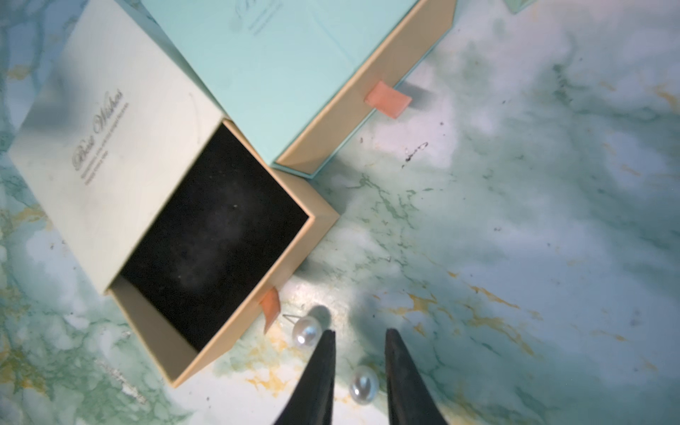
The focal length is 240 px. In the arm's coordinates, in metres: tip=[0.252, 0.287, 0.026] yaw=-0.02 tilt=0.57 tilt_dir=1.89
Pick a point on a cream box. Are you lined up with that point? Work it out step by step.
Cream box: at (111, 147)
Spot straight below the gripper: (361, 328)
Error right in the picture ~ -0.105 m
Error up in the picture ~ 0.075 m
Picture right, in the arm's axes = (cos(yaw), sin(yaw)) = (cos(-0.02), sin(-0.02)) = (1.000, -0.020)
Picture up, in the arm's axes = (-sin(yaw), cos(yaw)) = (0.020, 1.000)
Move = error right * picture right + error up * picture up = -0.105 * (1.000, -0.020) + 0.075 * (0.020, 1.000) = (-0.103, 0.077) m
Goal = tip + move = (0.252, 0.287) + (-0.103, 0.077) = (0.149, 0.364) m
Distance to move = sqrt((-0.103)**2 + 0.077**2) = 0.129 m
Lined up (within 0.02 m)? 0.129 >= 0.02, so no
